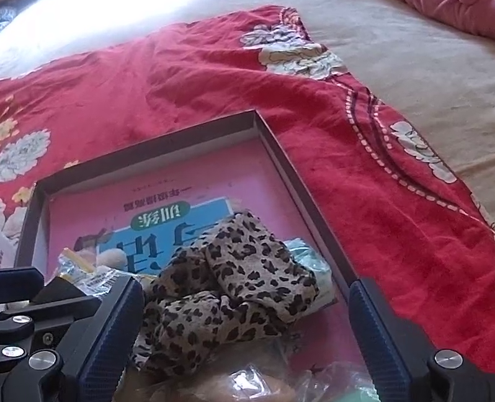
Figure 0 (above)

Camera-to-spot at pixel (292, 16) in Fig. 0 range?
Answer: Roughly 60.0 cm.
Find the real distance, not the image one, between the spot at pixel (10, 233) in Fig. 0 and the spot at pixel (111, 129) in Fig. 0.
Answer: Roughly 17.3 cm.
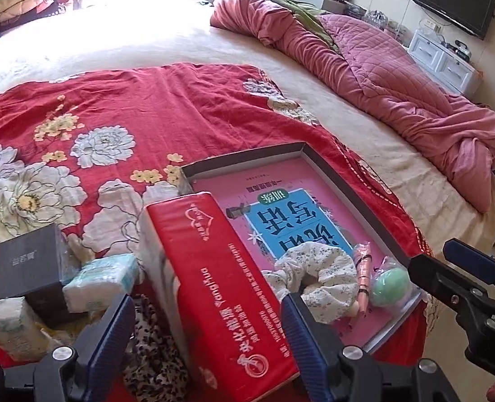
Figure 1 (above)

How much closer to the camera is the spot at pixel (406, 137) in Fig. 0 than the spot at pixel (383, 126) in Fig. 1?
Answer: 38.1 cm.
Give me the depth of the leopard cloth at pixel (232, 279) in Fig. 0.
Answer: Roughly 18.1 cm.
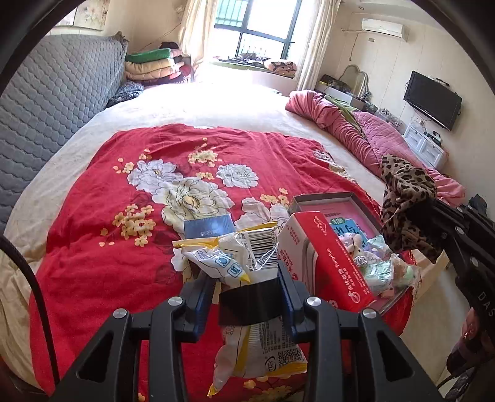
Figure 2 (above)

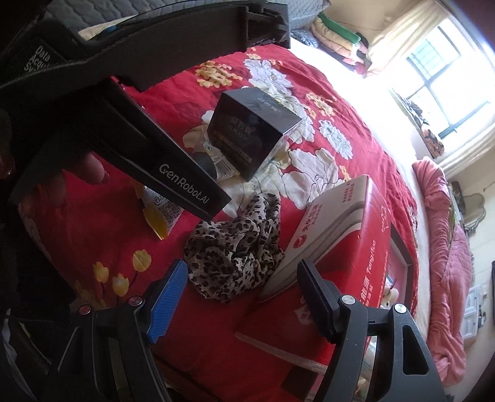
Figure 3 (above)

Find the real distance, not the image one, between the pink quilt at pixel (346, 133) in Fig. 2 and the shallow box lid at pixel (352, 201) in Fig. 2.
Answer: Roughly 58.8 cm.
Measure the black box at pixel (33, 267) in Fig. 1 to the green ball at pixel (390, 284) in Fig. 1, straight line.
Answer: Roughly 38.1 cm.
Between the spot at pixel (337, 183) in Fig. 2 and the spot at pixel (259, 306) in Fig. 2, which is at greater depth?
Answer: The spot at pixel (337, 183) in Fig. 2.
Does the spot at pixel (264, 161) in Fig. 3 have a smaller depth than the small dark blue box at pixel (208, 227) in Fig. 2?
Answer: Yes.
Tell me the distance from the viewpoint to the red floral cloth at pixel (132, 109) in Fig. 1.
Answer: Roughly 47.3 cm.
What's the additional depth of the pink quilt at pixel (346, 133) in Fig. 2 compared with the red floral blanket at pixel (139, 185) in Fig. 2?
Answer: Roughly 45.5 cm.
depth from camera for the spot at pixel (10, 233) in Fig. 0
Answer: Roughly 32.8 cm.
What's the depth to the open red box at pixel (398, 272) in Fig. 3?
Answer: Roughly 28.4 cm.
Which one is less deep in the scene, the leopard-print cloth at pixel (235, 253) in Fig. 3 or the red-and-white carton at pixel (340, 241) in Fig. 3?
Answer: The red-and-white carton.
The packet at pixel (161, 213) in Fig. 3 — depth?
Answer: Roughly 14.1 cm.
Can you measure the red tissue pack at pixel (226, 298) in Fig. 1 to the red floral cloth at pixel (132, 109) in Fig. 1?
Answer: Roughly 42.7 cm.
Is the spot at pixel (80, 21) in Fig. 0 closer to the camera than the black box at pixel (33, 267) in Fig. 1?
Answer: No.
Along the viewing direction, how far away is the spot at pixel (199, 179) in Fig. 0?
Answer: Roughly 33.4 cm.
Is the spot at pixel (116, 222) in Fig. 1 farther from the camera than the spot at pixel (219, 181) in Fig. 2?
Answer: No.
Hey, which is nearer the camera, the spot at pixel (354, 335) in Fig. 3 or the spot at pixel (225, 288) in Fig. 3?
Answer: The spot at pixel (354, 335) in Fig. 3.
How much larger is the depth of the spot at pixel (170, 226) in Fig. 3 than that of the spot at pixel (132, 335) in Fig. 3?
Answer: Roughly 9.2 cm.
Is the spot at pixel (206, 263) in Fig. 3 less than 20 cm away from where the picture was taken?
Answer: Yes.
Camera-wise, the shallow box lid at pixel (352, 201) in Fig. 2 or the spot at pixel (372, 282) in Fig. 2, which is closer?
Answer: The spot at pixel (372, 282) in Fig. 2.
